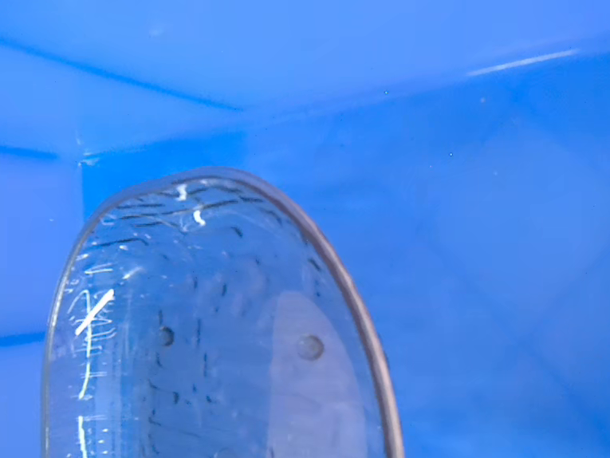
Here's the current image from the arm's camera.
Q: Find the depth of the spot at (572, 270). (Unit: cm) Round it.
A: About 10 centimeters.
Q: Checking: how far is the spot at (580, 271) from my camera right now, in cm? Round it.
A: About 10 centimeters.
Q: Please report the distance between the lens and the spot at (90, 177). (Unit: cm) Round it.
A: About 21 centimeters.
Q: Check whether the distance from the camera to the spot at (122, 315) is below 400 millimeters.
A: Yes.
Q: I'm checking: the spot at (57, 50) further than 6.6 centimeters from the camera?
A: Yes.
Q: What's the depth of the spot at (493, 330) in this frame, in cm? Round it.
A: About 11 centimeters.
